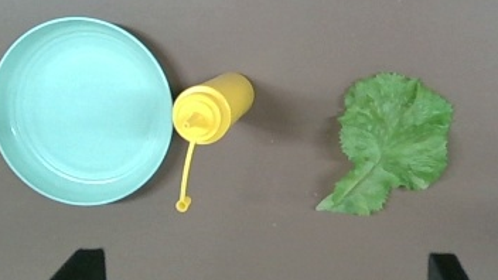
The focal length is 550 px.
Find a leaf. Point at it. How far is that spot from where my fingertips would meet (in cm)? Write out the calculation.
Where the fingertips would meet: pixel (271, 265), depth ~ 16.4 cm
Leaf: pixel (396, 120), depth ~ 55.5 cm
Ahead = object depth - fingertip depth = 55.5 - 16.4 = 39.1 cm
Right of the fingertips ~ 10.1 cm
Down from the fingertips ~ -0.4 cm
Total distance = sqrt(ahead**2 + right**2 + down**2) = sqrt(39.1**2 + 10.1**2 + (-0.4)**2) = 40.4 cm
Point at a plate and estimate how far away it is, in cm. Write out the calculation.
Pixel: (79, 92)
Edges: (80, 17), (80, 204)
Apparent size = 204 - 17 = 187 px
True size ~ 19.7 cm
Distance from the camera = focal length * true size / apparent size = 550 * 19.7 / 187 = 57.9 cm
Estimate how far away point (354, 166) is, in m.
0.57
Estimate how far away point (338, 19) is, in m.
0.56
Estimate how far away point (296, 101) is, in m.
0.57
